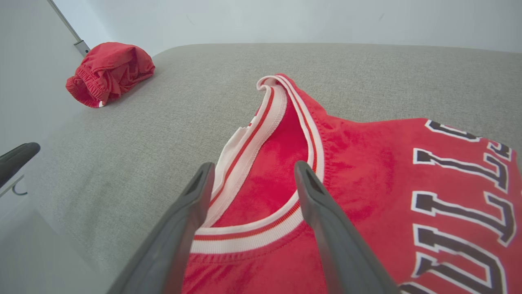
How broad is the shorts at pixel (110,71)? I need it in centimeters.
10
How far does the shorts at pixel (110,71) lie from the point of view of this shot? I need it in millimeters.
338
